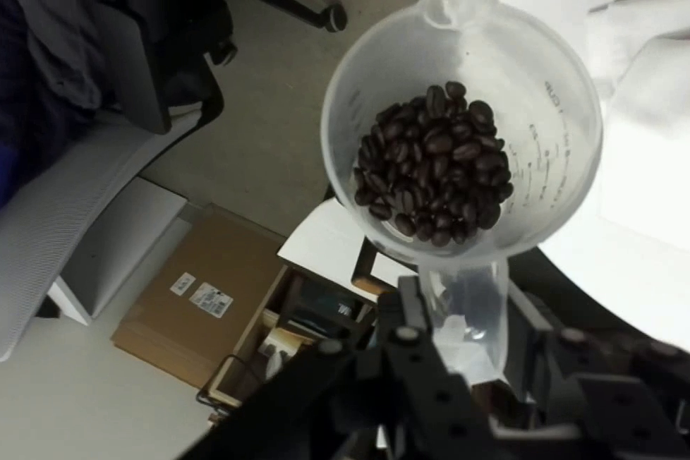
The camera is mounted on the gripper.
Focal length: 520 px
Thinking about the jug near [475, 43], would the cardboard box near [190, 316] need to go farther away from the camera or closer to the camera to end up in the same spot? closer
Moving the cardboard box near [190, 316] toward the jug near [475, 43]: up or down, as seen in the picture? up
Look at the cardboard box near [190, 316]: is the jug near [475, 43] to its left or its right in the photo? right
